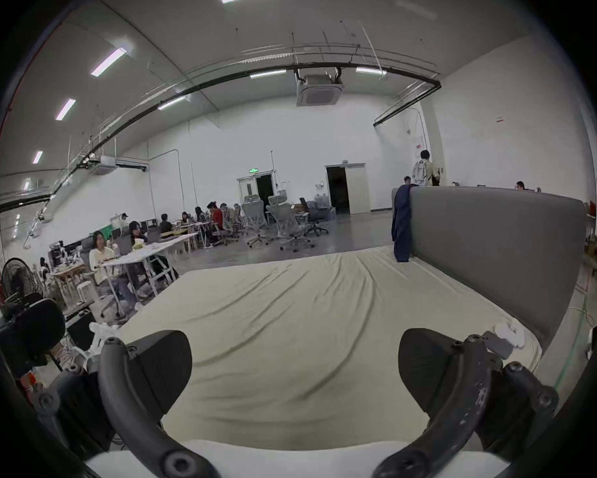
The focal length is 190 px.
Q: What's the range from the camera to the point at x=347, y=248?
A) 7.1 ft
B) 10.8 ft
C) 3.1 ft
D) 4.7 ft
A: B)
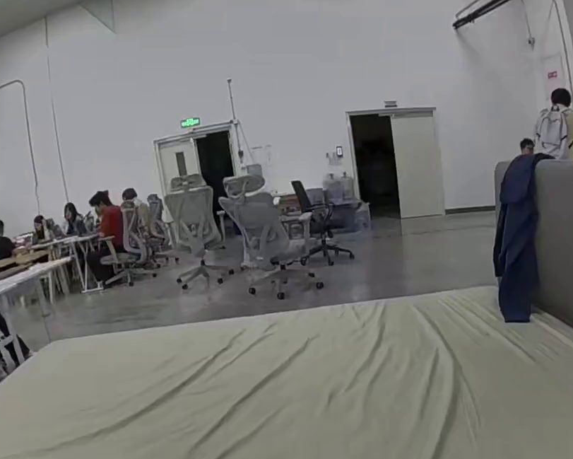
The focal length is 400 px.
Q: What's the range from the camera to the point at x=489, y=267?
A) 4.1 ft
B) 11.9 ft
C) 2.4 ft
D) 7.0 ft
A: B)
